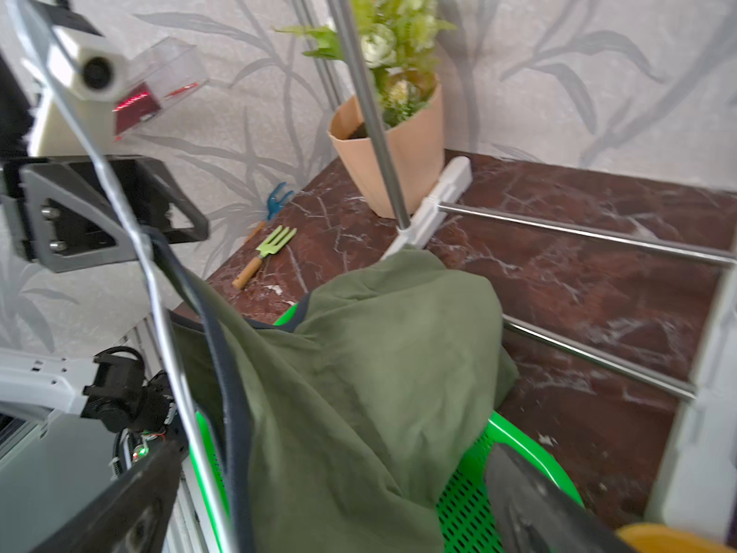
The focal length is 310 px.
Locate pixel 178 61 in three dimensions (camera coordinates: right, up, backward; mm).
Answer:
(-390, 409, -590)

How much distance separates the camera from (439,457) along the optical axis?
0.885 feet

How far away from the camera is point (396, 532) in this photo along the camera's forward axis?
0.709ft

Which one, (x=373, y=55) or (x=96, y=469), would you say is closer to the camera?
(x=373, y=55)

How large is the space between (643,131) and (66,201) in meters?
0.68

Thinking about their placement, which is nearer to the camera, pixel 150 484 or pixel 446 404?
pixel 150 484

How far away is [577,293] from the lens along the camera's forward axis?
0.44 m

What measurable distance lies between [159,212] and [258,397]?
15.6cm

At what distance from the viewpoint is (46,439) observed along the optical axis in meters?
0.57

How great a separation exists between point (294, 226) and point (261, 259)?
0.12 m

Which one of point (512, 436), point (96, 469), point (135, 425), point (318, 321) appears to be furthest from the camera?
point (96, 469)

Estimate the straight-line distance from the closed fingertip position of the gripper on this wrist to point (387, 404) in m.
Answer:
0.20

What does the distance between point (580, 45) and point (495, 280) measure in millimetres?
327

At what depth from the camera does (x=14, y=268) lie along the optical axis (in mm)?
520

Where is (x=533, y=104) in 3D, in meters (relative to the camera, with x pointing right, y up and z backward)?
(0.275, 0.273, -0.570)

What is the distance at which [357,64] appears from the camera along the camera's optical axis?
1.153 feet

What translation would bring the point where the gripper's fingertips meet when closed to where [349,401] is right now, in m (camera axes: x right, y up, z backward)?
(-0.009, -0.060, -0.201)

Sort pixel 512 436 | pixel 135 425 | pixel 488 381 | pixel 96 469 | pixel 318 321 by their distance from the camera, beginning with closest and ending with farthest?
pixel 512 436, pixel 488 381, pixel 318 321, pixel 135 425, pixel 96 469

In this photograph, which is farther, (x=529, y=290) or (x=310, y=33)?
(x=310, y=33)

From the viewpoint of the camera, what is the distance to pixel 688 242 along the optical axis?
1.426ft

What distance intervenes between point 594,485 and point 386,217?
46.9 cm

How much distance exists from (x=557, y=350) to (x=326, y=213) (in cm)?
51.3

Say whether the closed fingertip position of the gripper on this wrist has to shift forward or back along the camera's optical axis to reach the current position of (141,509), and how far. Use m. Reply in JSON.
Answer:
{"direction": "back", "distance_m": 0.025}

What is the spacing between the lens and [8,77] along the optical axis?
0.638 feet

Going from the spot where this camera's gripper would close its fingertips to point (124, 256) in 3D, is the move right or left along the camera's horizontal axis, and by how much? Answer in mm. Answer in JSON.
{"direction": "left", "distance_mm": 140}

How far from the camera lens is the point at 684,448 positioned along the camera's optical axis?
288mm

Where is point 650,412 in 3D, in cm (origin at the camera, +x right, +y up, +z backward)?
(27.4, -12.5, -34.2)
